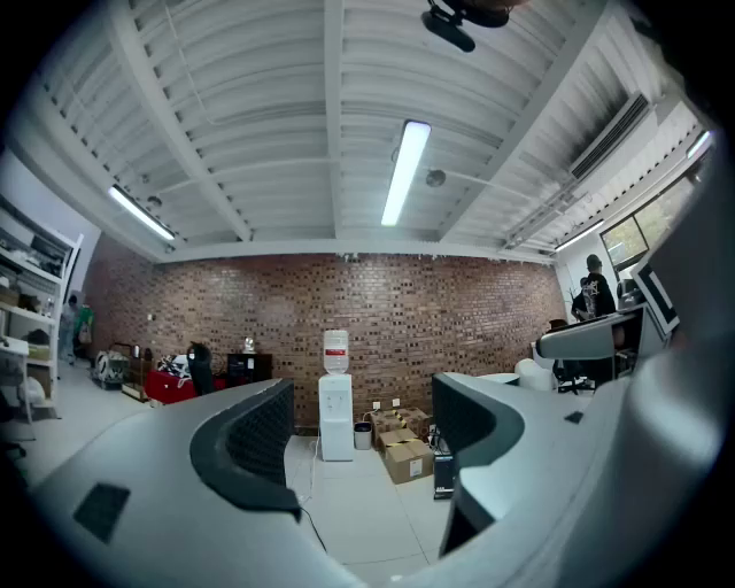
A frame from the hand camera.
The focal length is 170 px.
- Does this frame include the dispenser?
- Yep.
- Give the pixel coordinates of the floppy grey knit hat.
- No floppy grey knit hat in view, so I can't say.
